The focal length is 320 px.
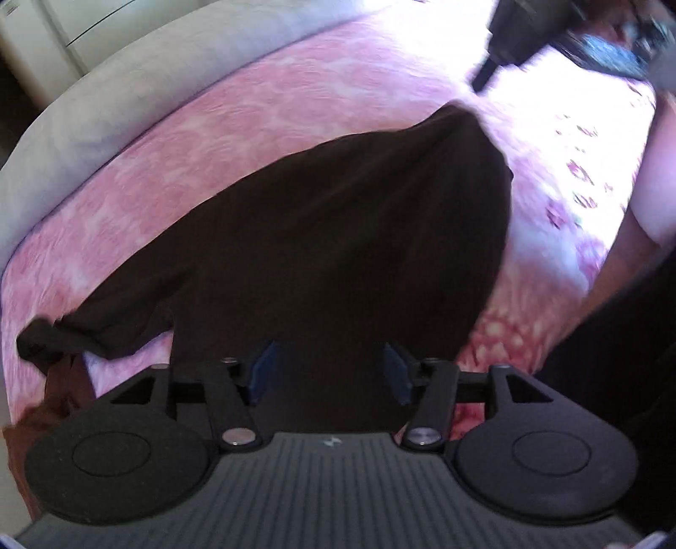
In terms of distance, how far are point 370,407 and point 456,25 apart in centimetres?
95.6

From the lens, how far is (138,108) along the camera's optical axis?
509 millimetres

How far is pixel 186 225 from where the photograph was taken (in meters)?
0.396

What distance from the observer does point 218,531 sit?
0.114 ft

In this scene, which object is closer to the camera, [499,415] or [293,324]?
[499,415]

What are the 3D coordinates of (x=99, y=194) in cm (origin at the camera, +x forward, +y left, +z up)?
(48.8, 47.5, 16.9)

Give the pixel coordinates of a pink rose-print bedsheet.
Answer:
(190, 160)

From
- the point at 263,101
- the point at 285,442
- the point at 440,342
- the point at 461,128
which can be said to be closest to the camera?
the point at 285,442

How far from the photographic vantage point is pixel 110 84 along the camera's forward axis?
48.5 centimetres

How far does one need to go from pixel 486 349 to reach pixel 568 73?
760 millimetres

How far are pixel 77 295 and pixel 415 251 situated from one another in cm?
51.3

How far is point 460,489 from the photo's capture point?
0.147 feet

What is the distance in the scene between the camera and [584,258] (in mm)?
316

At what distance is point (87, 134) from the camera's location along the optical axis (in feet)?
1.523

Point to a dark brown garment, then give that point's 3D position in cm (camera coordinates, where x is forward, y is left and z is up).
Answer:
(338, 232), at (35.7, -0.3, 5.1)

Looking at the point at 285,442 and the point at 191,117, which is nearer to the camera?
the point at 285,442

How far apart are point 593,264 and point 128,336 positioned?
62.0 cm

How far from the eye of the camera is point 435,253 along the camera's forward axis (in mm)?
330

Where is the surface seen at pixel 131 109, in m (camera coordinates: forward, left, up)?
(0.500, 0.440, 0.363)
